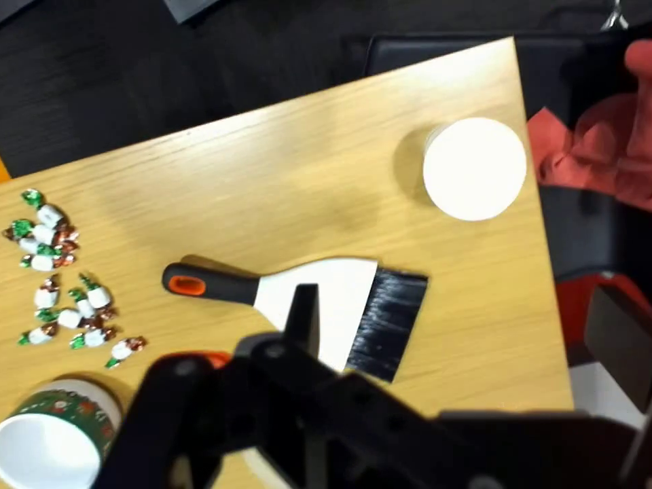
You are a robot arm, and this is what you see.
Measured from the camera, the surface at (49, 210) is 22 inches away.
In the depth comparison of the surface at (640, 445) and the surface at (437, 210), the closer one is the surface at (640, 445).
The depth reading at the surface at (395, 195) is 22 inches.
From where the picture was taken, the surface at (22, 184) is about 22 inches away.
